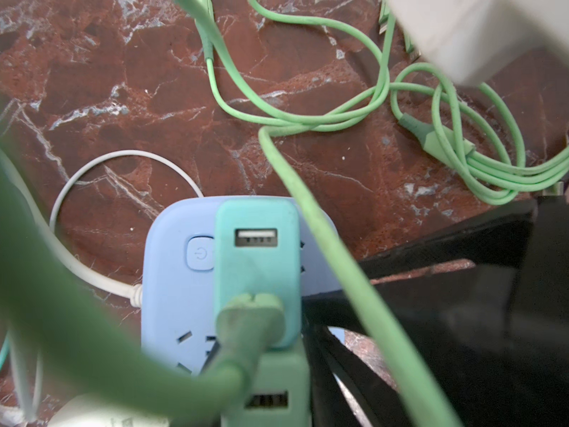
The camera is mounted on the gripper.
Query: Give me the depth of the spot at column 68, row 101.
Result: It's 15.2 centimetres away.
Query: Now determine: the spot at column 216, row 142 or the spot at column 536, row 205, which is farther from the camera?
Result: The spot at column 216, row 142 is the farther one.
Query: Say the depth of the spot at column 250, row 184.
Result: Somewhere near 14.9 centimetres.
